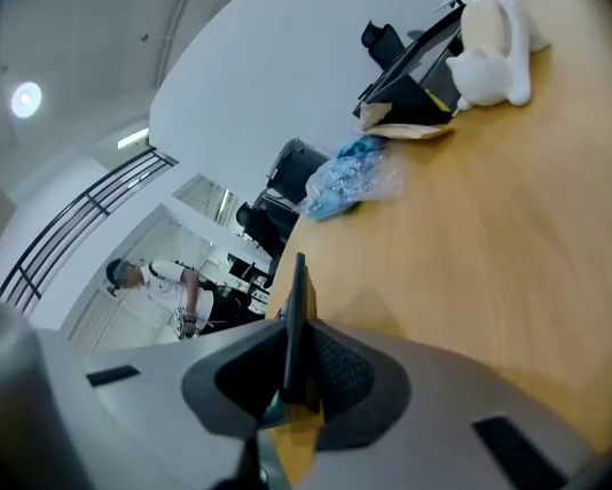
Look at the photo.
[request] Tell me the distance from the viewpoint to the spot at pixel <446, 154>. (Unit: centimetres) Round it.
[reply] 15 cm.
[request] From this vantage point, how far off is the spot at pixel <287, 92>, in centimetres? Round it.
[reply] 153 cm.
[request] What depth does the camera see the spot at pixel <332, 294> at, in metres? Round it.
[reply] 0.22 m.
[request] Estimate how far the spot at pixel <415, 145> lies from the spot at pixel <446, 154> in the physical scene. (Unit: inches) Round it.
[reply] 3 in.
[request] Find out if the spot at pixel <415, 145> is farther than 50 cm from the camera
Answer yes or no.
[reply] No.
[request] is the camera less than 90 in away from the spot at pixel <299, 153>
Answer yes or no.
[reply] Yes.
